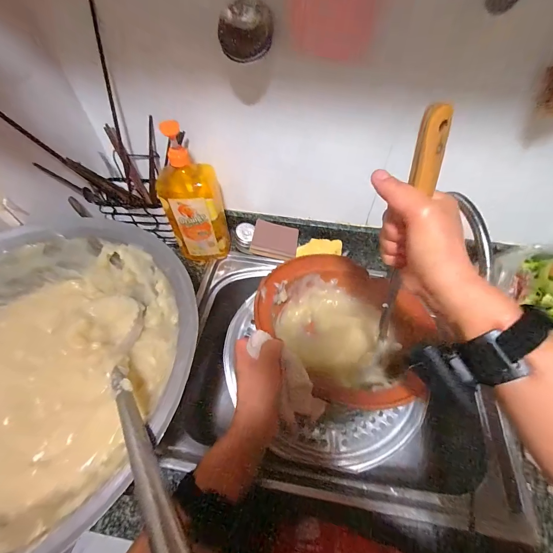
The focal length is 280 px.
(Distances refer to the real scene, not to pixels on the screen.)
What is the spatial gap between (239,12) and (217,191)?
278 mm

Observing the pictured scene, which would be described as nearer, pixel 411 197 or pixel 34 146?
pixel 411 197

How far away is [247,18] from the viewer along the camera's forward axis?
363mm

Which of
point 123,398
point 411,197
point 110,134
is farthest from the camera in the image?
point 110,134

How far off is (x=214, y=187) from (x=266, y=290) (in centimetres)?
26.5

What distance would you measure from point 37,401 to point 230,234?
17.71 inches

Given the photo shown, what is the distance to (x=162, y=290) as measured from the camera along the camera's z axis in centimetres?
42.7

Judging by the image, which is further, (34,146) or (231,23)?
(34,146)

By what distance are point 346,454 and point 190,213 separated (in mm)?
479

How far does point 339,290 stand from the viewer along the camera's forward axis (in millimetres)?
531

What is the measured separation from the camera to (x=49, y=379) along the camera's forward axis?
393mm

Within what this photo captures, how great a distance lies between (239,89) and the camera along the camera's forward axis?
469mm

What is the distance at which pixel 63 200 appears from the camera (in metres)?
0.509

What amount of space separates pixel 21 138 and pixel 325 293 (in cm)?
53.2

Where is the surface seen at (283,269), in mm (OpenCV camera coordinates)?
(12, -12, 466)

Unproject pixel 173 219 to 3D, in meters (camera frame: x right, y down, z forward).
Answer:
(-0.200, -0.111, 0.555)

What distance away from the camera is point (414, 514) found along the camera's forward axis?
39.4 centimetres

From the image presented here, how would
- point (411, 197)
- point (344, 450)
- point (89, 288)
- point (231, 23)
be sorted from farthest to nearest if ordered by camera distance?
point (89, 288) > point (344, 450) > point (231, 23) > point (411, 197)

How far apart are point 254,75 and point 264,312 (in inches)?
15.15

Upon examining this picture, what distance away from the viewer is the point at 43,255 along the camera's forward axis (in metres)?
0.459

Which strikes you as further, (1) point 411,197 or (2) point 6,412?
(2) point 6,412

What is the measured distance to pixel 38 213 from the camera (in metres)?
0.469

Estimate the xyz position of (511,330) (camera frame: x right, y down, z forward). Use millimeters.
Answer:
(176, 40, 213)
